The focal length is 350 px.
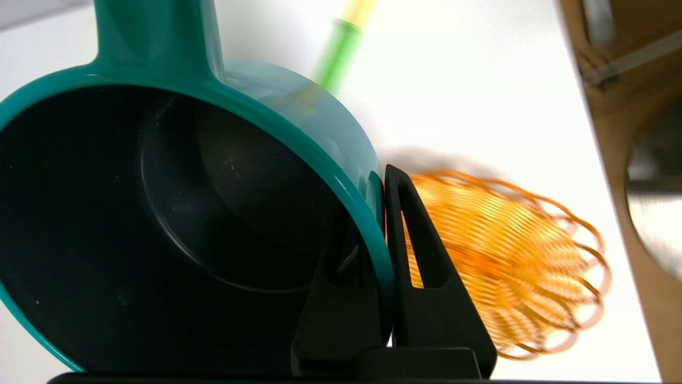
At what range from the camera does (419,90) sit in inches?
11.49

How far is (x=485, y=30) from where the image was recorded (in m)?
0.286

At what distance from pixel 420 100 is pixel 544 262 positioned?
0.546 feet

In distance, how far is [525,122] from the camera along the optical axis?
290 mm

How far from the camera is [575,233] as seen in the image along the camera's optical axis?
29.1cm

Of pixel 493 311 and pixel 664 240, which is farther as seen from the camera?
pixel 664 240

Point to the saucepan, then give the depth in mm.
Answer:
(176, 202), 114 mm

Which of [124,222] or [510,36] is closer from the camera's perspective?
[124,222]

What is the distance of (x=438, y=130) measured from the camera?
29.3 cm

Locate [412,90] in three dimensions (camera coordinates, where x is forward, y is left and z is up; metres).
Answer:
(0.292, -0.058, 0.088)

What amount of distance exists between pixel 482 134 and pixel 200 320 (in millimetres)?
261

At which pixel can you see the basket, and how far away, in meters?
[511, 261], 0.276 meters

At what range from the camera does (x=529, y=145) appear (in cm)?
29.0

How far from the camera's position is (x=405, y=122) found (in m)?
0.293

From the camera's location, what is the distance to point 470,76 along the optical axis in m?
0.289

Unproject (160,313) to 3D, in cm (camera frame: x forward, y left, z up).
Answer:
(10.3, 5.5, -3.6)

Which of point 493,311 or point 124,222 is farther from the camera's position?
point 493,311

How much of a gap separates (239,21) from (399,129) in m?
0.169

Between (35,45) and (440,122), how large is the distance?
36.9cm
